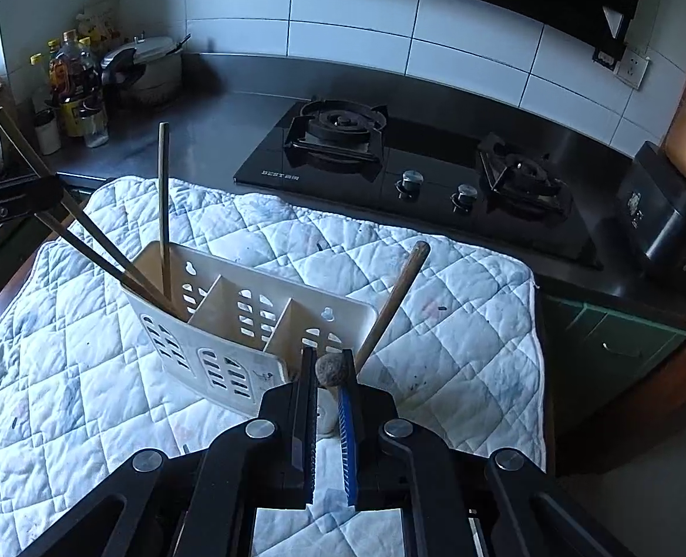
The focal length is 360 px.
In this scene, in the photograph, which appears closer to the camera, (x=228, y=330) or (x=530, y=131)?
(x=228, y=330)

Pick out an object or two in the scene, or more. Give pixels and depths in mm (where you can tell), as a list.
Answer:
- grey-tipped stick (330, 369)
- pot (146, 68): 724 mm
- white slotted utensil holder (240, 321): 319 mm
- black two-burner gas stove (412, 175): 654 mm
- quilted white cloth (59, 398): 295 mm
- brown-handled utensil (394, 304)

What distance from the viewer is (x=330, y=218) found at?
1.786 feet

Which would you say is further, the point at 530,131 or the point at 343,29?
the point at 530,131

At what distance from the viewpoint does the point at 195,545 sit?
0.137ft

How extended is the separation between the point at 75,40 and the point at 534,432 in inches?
45.58

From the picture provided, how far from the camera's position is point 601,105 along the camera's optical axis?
75.4 cm

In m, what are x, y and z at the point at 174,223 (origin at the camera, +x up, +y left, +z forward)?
(0.082, 0.253, 0.499)

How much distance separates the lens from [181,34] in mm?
838

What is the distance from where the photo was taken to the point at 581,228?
686mm

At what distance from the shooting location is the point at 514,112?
0.836m

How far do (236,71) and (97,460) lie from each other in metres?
1.007

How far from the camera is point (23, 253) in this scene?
0.560m

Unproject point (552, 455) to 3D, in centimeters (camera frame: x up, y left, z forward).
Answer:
(-20.7, -24.7, 33.4)

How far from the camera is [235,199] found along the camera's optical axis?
56.1cm

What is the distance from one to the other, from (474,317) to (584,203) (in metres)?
0.602

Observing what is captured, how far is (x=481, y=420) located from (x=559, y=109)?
90.2 cm

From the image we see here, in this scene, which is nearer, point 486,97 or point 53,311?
point 53,311
